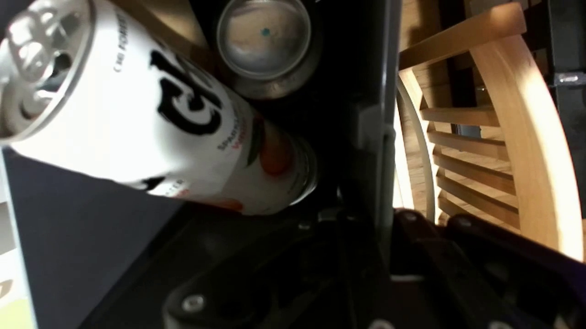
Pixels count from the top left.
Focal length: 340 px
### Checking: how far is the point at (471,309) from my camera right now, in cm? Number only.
7.4

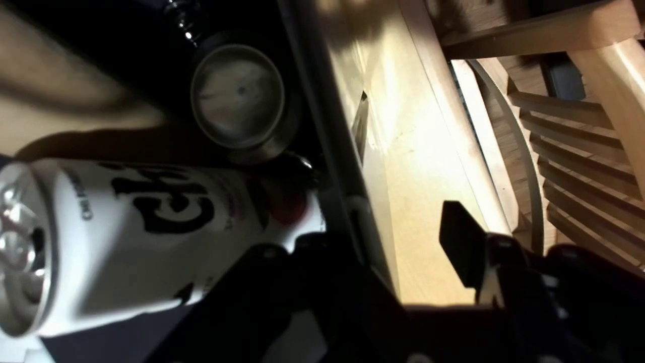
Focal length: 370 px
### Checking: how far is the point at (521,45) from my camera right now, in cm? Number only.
42.5

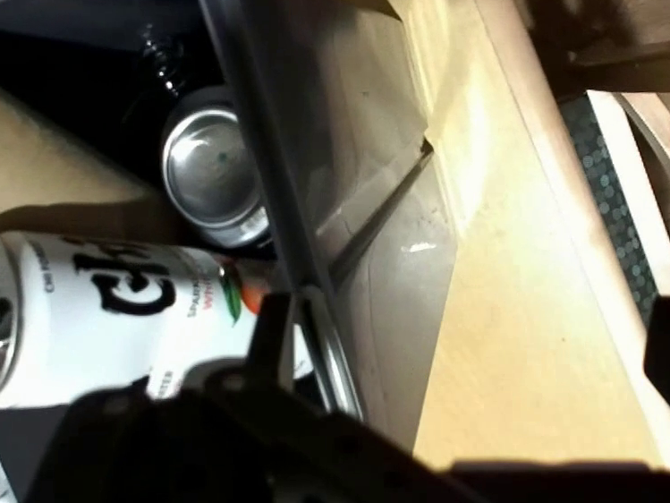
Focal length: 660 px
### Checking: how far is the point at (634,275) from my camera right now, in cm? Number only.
83.7

